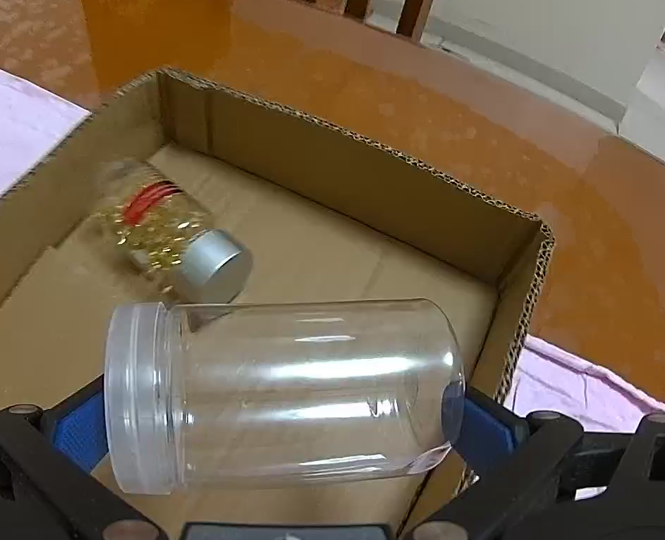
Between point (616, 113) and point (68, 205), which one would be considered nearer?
point (68, 205)

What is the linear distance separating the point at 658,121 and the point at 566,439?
92.84 inches

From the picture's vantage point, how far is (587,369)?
0.294 m

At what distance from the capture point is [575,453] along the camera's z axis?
0.083m

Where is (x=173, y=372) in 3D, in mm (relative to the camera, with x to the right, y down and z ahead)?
(-34, 22, 107)

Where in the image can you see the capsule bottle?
(171,236)

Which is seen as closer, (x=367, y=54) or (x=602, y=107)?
(x=367, y=54)

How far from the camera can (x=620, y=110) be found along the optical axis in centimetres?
180.3

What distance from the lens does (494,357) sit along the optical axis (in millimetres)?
238

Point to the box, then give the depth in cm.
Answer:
(524, 299), 23.6 cm

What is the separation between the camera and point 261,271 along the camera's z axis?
293 millimetres

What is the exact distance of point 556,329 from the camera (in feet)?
1.029

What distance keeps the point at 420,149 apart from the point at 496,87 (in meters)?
0.136

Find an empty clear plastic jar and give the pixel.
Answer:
[283,395]

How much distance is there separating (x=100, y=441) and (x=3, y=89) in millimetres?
401

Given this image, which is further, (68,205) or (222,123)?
(222,123)

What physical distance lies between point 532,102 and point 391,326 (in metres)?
0.409

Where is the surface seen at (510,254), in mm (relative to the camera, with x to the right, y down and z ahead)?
(100, -8, 283)

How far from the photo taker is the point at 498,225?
0.273m

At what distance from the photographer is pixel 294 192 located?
0.327 m
